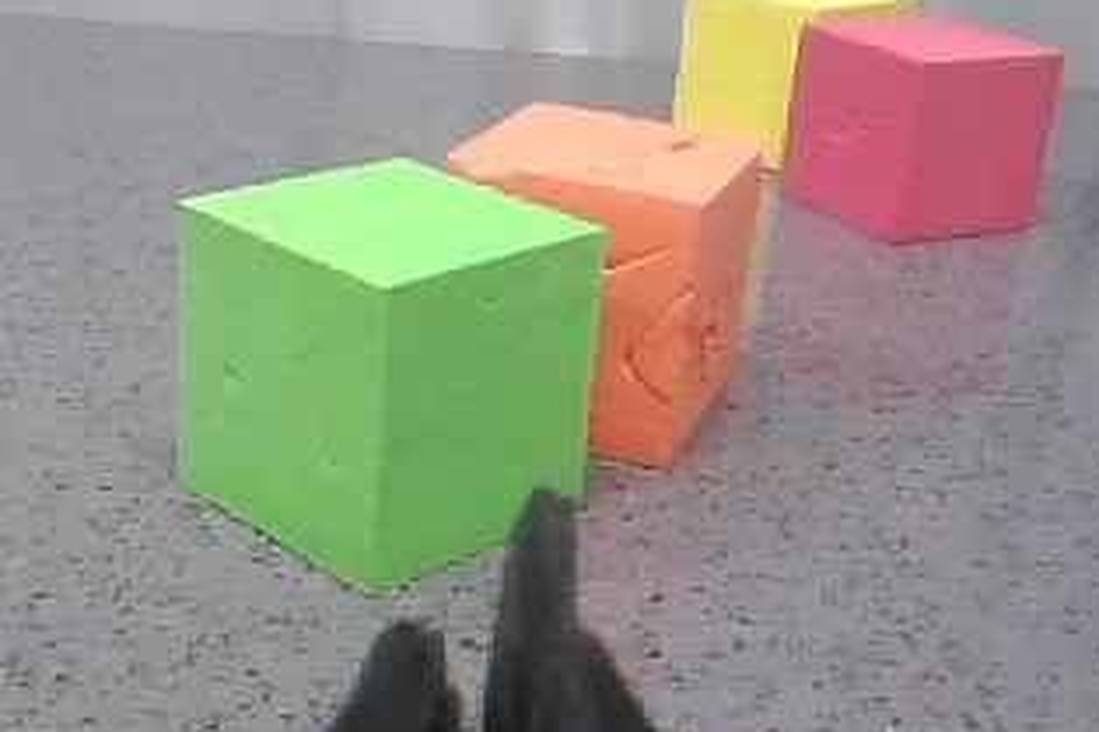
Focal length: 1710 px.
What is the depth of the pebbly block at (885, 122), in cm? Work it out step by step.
Real size ≈ 8.2 cm
Edges: (792, 105), (1044, 153)
Size in pixels = sqrt((1044 - 792)^2 + (153 - 105)^2) = 257 px
Distance = focal length * real size / size in pixels = 1710 * 8.2 / 257 = 54.6 cm
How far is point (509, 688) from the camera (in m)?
0.113
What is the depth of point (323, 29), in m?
0.778
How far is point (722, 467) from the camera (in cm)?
38.1
